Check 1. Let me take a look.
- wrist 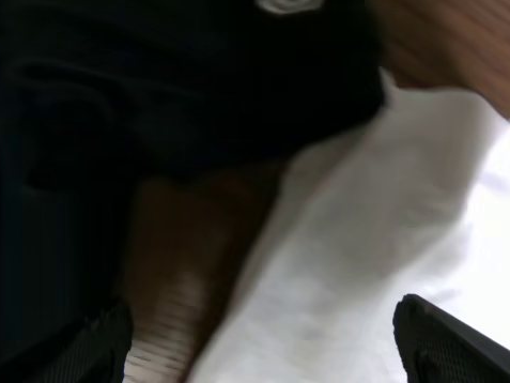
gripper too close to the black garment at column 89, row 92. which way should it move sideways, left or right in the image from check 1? right
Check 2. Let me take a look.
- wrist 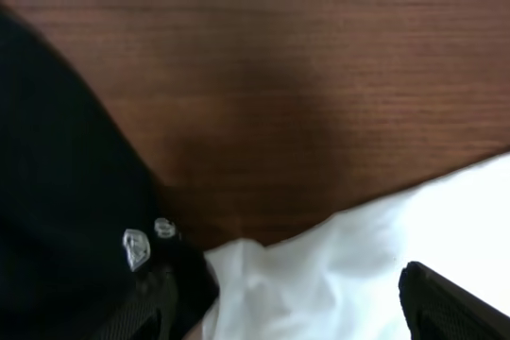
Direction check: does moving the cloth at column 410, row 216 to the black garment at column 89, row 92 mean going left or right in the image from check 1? left
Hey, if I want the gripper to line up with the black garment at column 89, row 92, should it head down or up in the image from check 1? up
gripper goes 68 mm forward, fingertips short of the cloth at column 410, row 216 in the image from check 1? no
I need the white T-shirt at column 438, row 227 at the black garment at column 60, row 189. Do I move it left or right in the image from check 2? left
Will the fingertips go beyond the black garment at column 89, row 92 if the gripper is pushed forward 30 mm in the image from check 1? yes
